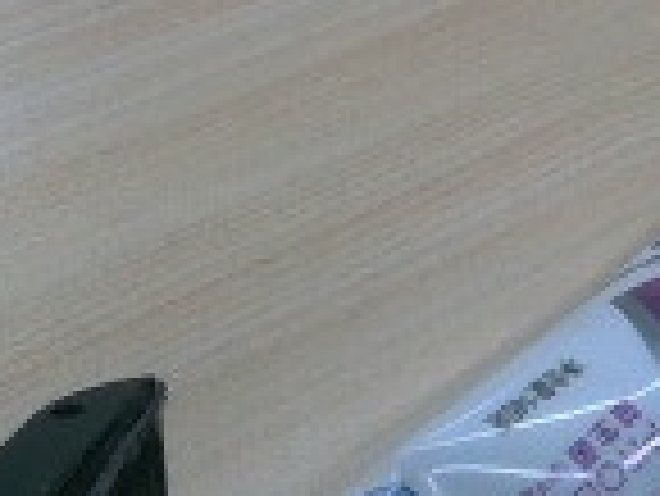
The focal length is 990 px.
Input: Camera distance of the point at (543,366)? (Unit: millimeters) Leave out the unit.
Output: 127
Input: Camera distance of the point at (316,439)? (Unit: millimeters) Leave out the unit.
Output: 146
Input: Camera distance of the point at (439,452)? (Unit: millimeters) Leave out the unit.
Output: 117
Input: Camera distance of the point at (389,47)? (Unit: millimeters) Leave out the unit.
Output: 206
